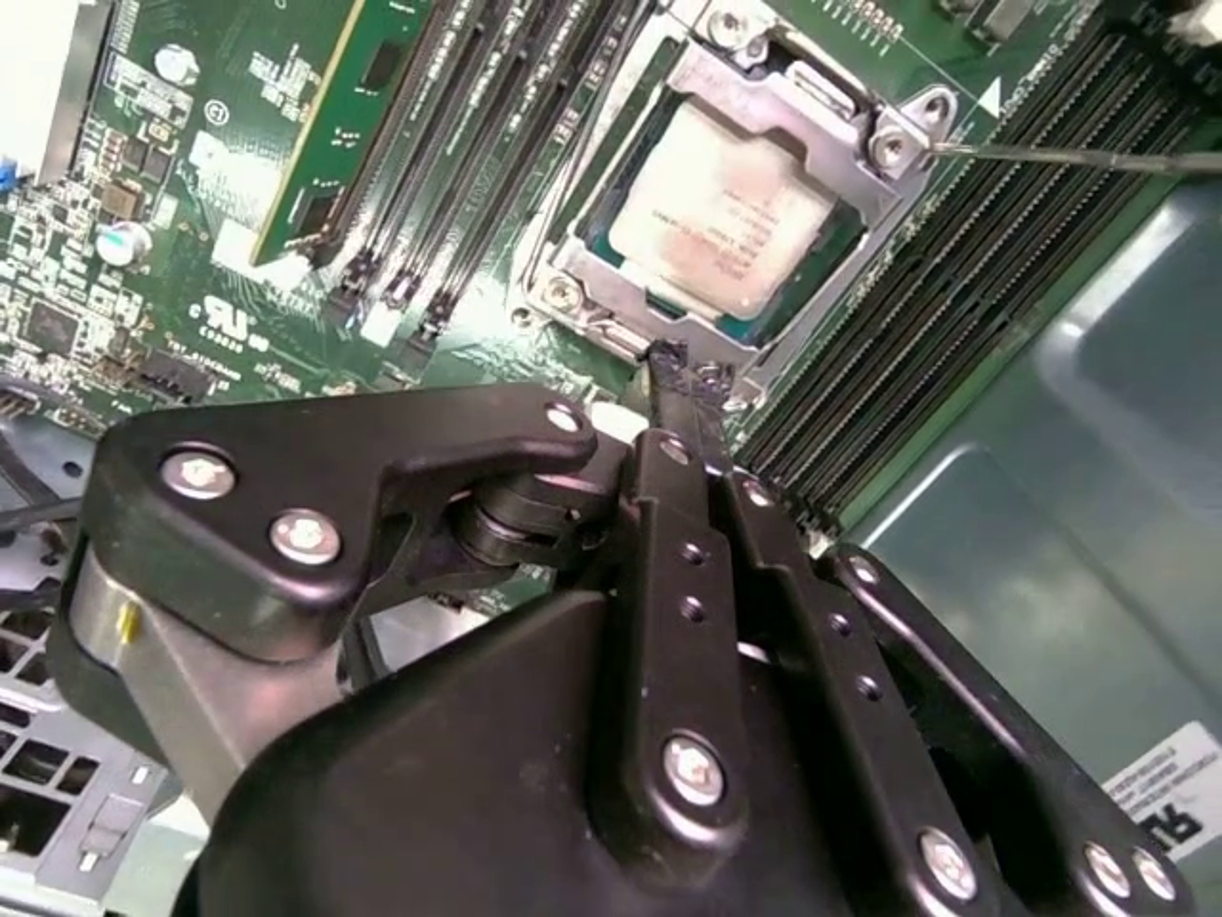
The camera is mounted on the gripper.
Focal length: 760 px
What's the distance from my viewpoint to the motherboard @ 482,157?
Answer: 0.174 m
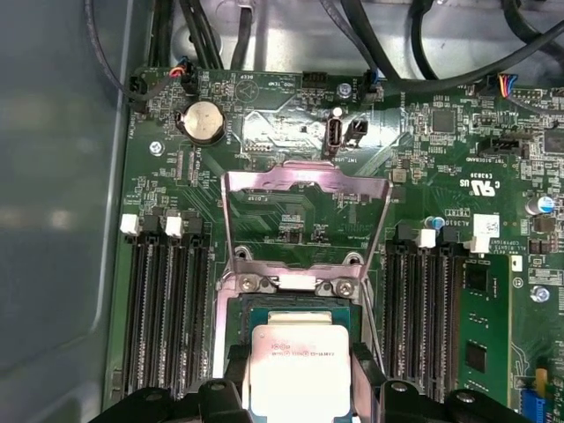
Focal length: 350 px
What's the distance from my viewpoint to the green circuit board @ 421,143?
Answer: 0.179 m
